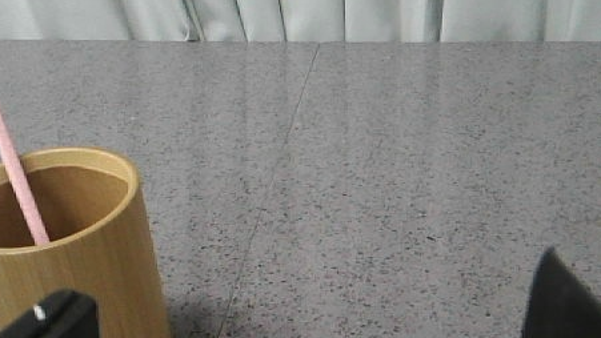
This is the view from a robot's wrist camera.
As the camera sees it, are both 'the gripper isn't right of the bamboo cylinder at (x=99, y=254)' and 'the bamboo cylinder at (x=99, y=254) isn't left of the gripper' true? no
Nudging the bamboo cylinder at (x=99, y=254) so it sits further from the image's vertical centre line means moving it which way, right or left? left
